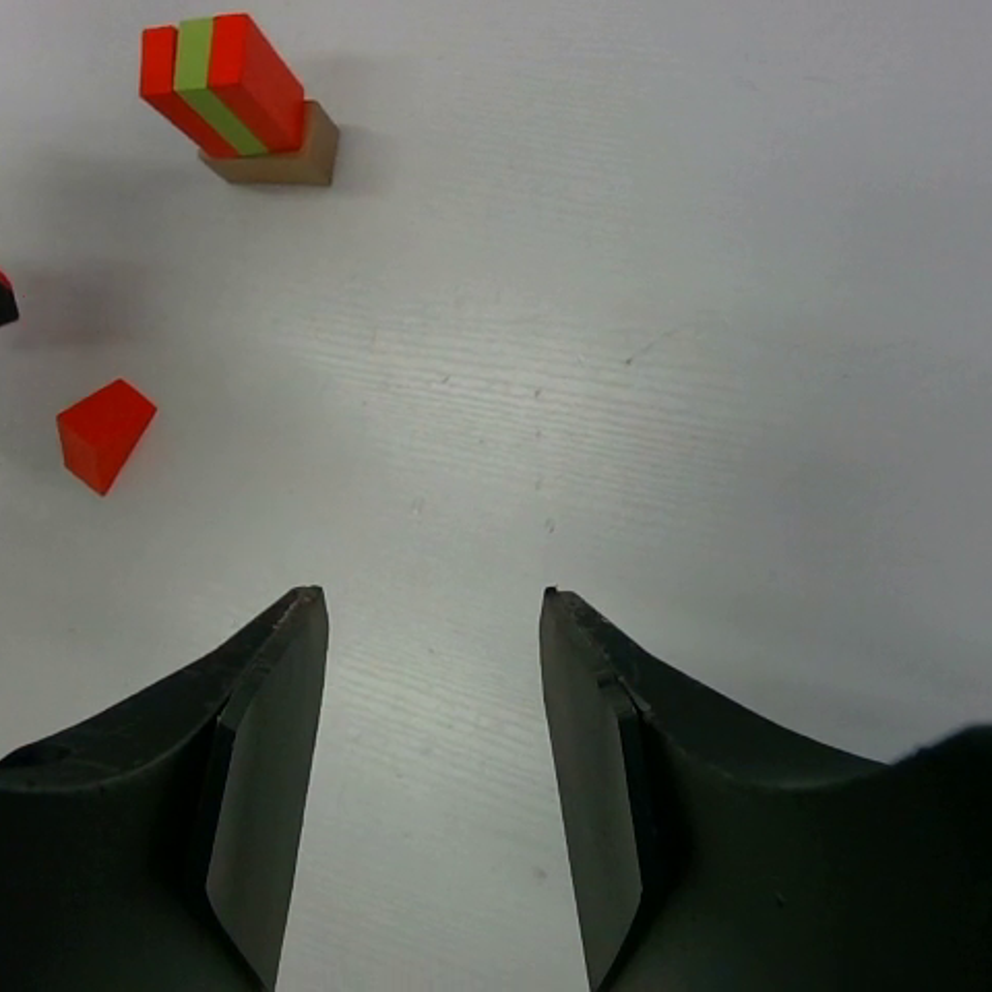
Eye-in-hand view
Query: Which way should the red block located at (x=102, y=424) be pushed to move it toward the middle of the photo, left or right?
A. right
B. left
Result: A
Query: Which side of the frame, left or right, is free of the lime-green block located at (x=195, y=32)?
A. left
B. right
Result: B
